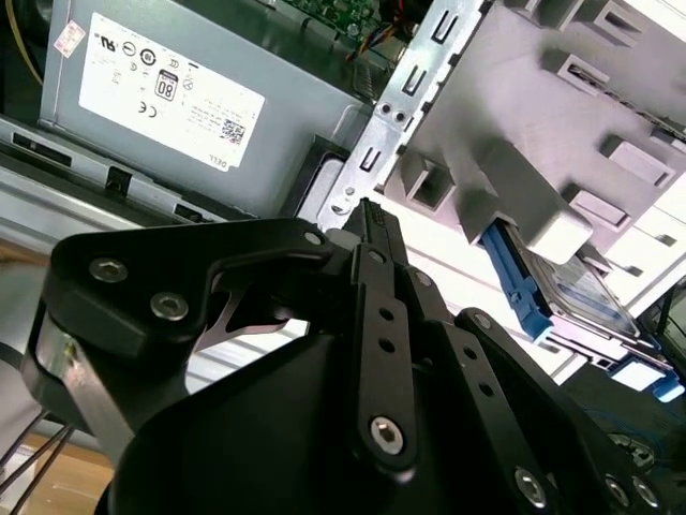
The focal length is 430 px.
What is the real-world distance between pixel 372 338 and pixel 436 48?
0.426 ft

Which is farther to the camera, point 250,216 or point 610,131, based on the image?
point 610,131

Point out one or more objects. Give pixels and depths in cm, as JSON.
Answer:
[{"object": "wide black shoulder plate", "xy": [161, 267], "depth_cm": 8.2}, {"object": "bare-metal strap", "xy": [68, 371], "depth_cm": 7.6}]

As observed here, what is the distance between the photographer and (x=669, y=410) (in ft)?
5.575

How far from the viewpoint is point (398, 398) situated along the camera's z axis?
0.072 meters

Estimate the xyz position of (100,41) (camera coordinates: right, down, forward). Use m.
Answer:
(-0.104, -0.092, 0.180)

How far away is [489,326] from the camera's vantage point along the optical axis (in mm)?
117

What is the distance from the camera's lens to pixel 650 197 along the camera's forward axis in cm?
36.4

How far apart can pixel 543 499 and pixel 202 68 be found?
0.633 ft

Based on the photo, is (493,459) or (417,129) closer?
(493,459)

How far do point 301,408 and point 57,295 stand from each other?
1.79 inches

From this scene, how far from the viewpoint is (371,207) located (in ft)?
0.516

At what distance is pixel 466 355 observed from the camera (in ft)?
0.302

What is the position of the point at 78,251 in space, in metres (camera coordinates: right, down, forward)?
(-0.048, -0.001, 0.076)

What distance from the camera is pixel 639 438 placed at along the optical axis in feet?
5.920

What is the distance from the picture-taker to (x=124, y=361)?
0.071 metres

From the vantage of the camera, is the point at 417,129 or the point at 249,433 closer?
the point at 249,433

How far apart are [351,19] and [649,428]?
2151 millimetres
